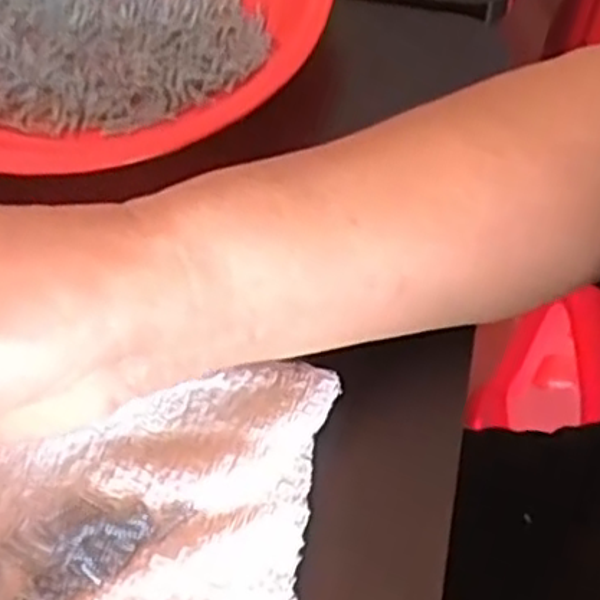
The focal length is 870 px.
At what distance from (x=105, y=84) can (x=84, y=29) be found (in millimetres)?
40

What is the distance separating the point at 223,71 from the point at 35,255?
0.226m

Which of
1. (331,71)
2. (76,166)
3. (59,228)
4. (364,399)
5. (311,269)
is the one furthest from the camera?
(331,71)

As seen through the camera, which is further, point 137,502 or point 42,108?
point 42,108

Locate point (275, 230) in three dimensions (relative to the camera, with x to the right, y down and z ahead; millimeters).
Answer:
(-6, -19, 249)

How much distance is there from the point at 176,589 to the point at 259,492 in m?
0.039

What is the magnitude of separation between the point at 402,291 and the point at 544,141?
76 mm

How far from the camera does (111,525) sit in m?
0.285

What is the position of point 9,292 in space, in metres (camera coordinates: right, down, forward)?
(-0.065, -0.001, 0.209)

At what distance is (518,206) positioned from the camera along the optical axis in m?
0.294

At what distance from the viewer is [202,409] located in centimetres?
30.7

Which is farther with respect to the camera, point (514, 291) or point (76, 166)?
point (76, 166)

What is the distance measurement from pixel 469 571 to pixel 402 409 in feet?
0.584

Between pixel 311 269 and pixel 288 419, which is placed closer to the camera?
pixel 311 269

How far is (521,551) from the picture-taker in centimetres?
45.5

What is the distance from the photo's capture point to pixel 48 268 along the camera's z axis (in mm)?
215

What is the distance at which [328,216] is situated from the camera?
10.23 inches

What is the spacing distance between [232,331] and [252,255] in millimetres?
23

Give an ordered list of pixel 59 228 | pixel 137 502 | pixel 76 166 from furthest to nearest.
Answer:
pixel 76 166 → pixel 137 502 → pixel 59 228

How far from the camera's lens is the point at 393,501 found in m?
0.310

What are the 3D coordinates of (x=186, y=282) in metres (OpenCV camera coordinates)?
(-0.028, -0.004, 0.232)

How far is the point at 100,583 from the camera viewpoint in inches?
10.76

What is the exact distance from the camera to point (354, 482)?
1.019ft
